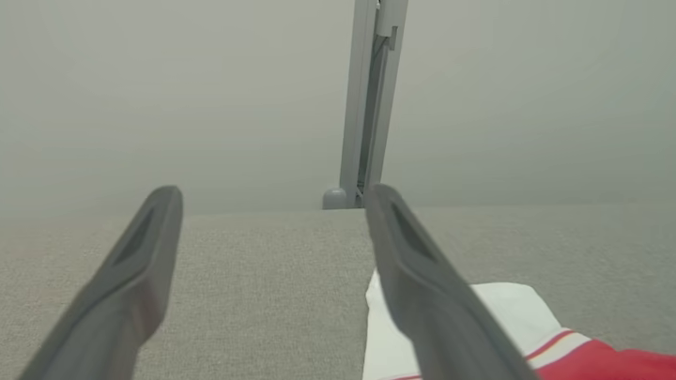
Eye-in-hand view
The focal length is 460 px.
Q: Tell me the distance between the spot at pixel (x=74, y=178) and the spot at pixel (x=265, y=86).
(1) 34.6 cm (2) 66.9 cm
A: 1
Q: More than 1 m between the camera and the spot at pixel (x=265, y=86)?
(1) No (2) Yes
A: 1
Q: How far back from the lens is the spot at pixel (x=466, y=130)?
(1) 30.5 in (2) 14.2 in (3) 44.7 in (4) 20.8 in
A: 1
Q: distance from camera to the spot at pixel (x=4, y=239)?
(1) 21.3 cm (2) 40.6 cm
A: 2
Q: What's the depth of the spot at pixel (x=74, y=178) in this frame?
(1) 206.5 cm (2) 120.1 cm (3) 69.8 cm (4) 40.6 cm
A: 3
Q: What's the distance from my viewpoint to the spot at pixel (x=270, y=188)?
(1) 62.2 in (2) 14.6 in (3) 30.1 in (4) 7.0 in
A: 3
